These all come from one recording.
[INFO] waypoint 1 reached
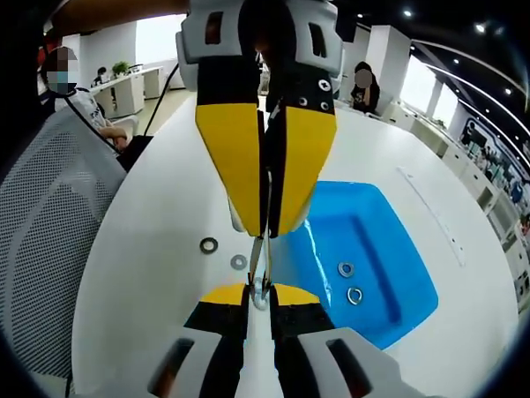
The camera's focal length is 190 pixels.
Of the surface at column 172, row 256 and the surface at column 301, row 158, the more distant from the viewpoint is the surface at column 172, row 256.
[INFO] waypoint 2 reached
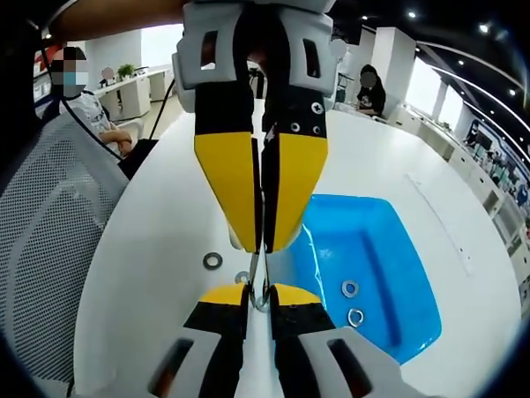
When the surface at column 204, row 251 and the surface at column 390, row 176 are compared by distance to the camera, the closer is the surface at column 204, row 251.
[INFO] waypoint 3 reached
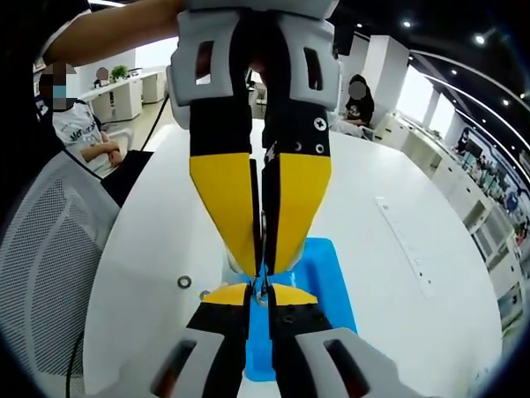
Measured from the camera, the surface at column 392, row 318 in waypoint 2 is thirteen centimetres away.
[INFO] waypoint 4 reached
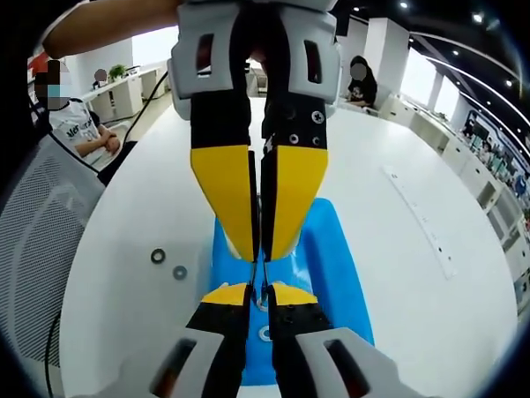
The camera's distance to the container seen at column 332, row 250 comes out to eighteen centimetres.
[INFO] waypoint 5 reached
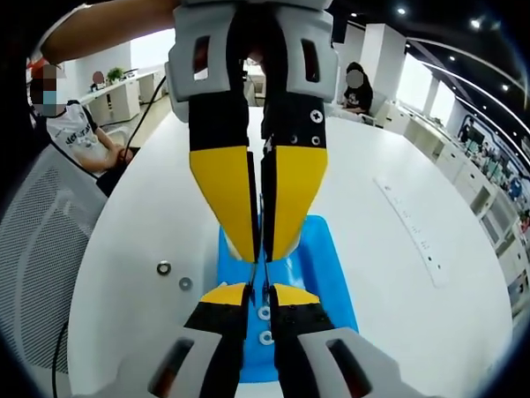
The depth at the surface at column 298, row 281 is twenty-one centimetres.
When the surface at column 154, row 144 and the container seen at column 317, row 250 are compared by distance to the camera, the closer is the container seen at column 317, row 250.
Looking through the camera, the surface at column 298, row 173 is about seven centimetres away.
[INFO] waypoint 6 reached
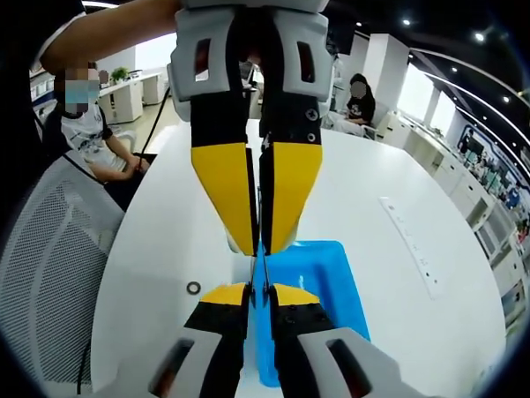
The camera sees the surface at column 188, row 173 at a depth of thirty-eight centimetres.
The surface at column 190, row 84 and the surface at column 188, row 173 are thirty-four centimetres apart.
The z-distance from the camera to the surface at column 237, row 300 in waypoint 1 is eight centimetres.
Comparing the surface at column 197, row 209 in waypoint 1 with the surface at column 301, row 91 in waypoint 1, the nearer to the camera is the surface at column 301, row 91 in waypoint 1.
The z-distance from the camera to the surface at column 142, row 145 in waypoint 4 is thirty-five centimetres.
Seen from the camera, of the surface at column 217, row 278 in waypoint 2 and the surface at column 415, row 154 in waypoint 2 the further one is the surface at column 415, row 154 in waypoint 2.
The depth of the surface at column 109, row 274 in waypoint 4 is fifteen centimetres.
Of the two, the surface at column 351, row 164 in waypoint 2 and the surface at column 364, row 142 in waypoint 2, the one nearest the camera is the surface at column 351, row 164 in waypoint 2.
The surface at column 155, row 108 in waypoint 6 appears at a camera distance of two hundred ninety-six centimetres.
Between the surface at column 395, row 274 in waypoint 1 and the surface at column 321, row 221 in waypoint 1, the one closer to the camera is the surface at column 395, row 274 in waypoint 1.
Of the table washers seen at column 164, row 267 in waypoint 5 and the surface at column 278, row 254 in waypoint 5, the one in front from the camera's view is the surface at column 278, row 254 in waypoint 5.
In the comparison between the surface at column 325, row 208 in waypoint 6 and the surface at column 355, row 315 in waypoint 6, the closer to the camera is the surface at column 355, row 315 in waypoint 6.
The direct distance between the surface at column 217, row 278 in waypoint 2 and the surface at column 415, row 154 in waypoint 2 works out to seventy-two centimetres.
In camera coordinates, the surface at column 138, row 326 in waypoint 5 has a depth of thirteen centimetres.
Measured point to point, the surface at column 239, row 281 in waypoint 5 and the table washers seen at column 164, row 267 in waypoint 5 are ten centimetres apart.
